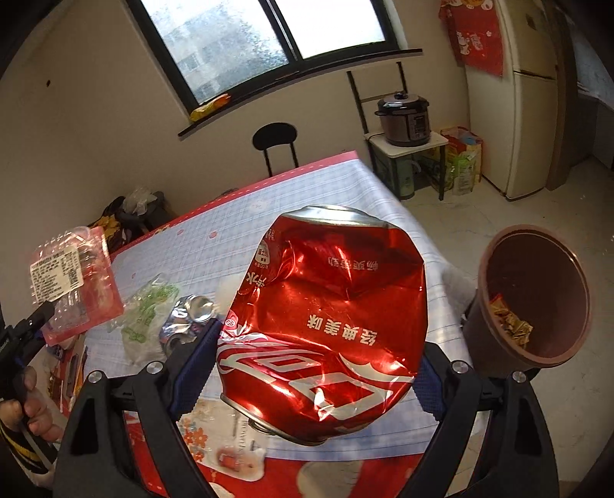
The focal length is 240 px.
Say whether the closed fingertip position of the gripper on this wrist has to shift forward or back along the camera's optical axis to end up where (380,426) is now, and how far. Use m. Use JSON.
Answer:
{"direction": "forward", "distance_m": 0.061}

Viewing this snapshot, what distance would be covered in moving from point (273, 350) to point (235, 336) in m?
0.02

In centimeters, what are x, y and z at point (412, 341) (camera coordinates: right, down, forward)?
(4.0, 3.2, 7.7)

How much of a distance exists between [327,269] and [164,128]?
152.7 cm

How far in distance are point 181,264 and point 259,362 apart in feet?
1.79

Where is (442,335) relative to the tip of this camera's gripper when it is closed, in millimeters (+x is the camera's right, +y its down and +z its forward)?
(141, 47, 77)

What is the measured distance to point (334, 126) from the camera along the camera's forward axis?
4.200 ft

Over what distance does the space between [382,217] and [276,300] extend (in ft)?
1.02

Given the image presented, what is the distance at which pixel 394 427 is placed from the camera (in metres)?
0.18

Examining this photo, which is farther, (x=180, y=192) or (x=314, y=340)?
(x=180, y=192)

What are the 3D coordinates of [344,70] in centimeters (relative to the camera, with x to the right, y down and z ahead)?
(21.9, -104.7, 102.8)

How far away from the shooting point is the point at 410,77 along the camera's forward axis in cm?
105.1

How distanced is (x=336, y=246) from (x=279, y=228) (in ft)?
0.08

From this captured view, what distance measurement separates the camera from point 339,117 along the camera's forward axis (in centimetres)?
123.9

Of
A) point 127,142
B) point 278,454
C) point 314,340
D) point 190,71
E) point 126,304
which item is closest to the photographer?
point 314,340

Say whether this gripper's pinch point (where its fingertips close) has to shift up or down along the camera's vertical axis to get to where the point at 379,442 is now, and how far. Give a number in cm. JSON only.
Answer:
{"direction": "down", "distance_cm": 15.9}

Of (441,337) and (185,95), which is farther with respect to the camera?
(185,95)

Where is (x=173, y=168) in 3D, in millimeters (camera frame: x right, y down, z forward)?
(-842, -554, 1268)

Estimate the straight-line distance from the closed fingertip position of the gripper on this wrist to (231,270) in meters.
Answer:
0.35

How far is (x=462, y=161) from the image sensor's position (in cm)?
111.1

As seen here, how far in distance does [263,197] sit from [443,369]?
57.2cm

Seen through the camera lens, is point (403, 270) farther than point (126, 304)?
No

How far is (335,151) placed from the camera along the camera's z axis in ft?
4.61

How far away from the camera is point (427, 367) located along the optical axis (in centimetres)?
7.3

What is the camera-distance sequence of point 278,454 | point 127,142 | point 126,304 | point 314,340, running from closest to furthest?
1. point 314,340
2. point 278,454
3. point 126,304
4. point 127,142

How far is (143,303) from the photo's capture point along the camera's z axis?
0.36 meters

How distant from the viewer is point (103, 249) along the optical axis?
0.634 ft
